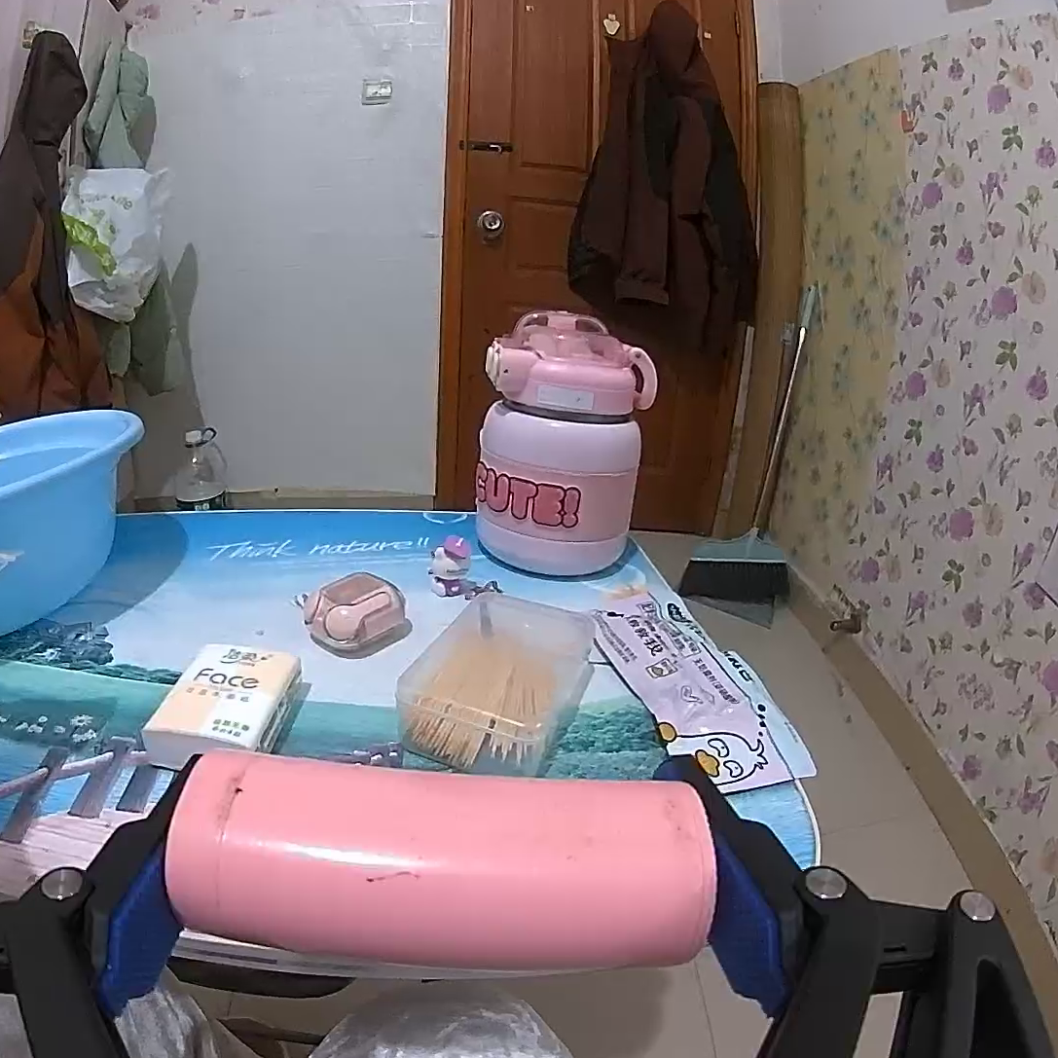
Imagine arms parked at each side of the frame. Which arm, left or right, would need to stretch less to reach the pink case at 350,611? left
If you stood beside the camera facing the same way as the lens, which side is the pink case at 350,611 on, right or left? left
Looking at a see-through print of this image from behind, is the Face tissue pack to the left or right of the printed packet at 704,697? right
Between the printed packet at 704,697 and the Face tissue pack, which would max() with key set to pixel x return, the printed packet at 704,697 or the Face tissue pack? the printed packet
